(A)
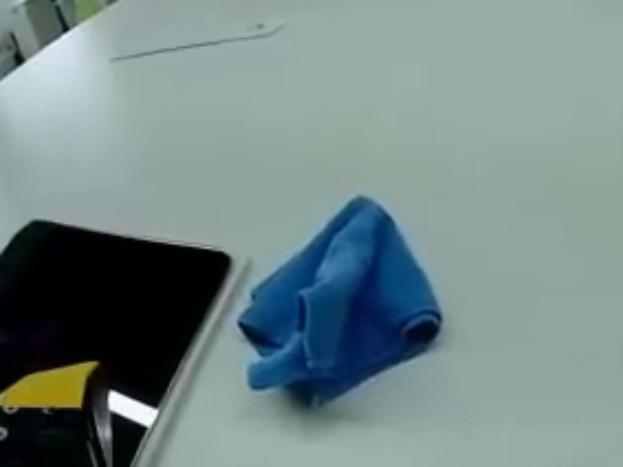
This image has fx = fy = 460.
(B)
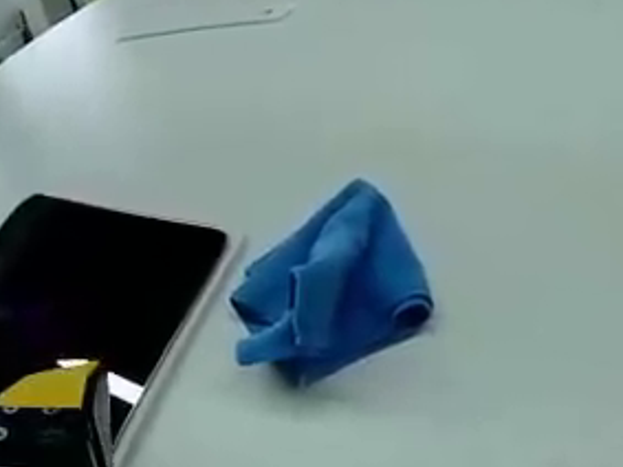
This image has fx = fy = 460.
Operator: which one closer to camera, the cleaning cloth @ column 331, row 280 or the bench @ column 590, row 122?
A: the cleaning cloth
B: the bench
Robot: A
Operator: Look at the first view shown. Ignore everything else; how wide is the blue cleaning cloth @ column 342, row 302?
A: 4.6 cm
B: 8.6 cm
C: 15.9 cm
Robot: B
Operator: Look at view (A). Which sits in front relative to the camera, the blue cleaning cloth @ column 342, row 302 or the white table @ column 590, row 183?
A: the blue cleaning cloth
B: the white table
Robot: A
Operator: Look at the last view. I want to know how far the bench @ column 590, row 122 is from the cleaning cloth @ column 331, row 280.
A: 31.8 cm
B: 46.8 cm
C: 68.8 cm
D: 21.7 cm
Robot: D
